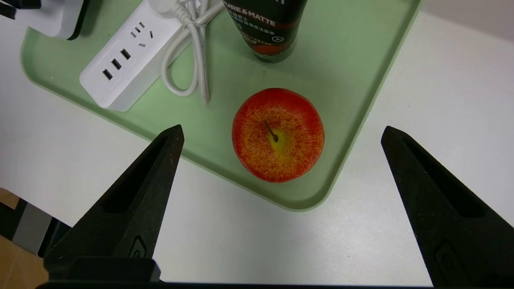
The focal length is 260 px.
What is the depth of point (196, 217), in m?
0.285
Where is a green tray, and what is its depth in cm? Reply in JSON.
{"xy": [352, 31], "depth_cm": 25.1}
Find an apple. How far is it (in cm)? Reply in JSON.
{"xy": [277, 125], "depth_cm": 19.9}
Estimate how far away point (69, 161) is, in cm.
30.9
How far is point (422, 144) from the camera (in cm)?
24.7
